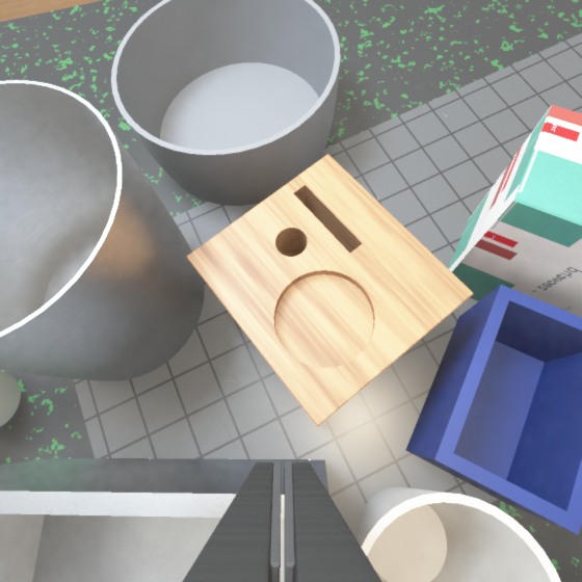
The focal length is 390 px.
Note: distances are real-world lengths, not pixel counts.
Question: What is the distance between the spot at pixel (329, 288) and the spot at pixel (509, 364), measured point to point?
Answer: 5.2 inches

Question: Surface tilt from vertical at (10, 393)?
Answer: 9 deg

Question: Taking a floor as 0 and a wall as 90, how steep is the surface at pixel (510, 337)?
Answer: 90 deg

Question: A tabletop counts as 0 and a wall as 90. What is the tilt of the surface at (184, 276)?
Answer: 88 deg

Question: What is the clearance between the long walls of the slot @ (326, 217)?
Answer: 0.3 inches

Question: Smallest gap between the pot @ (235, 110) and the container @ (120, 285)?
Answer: 1.0 inches

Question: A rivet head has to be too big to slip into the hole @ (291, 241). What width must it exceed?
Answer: 0.6 inches

